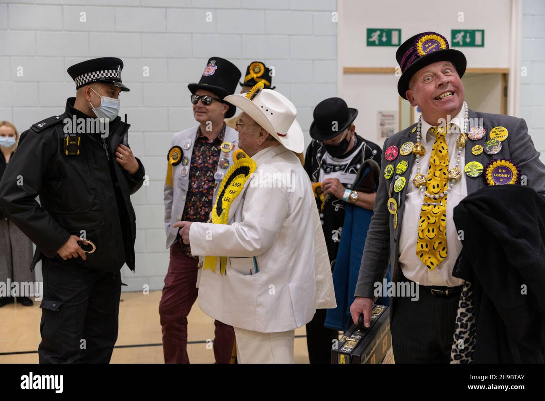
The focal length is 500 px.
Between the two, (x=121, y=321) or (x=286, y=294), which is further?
(x=121, y=321)

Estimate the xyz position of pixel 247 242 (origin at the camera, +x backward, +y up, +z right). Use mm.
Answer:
(-2082, -173, -105)

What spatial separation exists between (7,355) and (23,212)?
5.79 feet

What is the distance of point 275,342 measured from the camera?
2207 mm

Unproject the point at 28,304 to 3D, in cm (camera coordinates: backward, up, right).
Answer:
(-484, -100, -235)

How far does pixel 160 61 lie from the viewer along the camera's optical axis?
5.13 m

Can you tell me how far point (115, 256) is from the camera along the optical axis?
2.54 meters

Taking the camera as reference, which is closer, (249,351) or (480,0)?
(249,351)

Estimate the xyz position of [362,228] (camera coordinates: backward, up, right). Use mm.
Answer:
(-2881, -160, 518)

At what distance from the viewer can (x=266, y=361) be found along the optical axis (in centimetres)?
221

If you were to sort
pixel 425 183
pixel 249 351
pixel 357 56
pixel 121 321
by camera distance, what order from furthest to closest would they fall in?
pixel 357 56 > pixel 121 321 > pixel 249 351 > pixel 425 183

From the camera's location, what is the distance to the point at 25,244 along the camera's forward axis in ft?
16.0

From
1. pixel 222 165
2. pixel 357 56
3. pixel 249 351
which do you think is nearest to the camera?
pixel 249 351

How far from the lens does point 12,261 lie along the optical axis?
489 centimetres

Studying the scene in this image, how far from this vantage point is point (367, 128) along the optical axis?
18.0 ft

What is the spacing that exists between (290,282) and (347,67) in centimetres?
373

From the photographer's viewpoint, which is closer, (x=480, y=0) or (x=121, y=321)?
(x=121, y=321)

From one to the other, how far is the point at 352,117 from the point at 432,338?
64.0 inches

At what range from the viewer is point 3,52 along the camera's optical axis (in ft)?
16.2

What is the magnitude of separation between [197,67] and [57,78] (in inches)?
55.1

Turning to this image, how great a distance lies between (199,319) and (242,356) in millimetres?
2274

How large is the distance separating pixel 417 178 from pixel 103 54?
4.12m
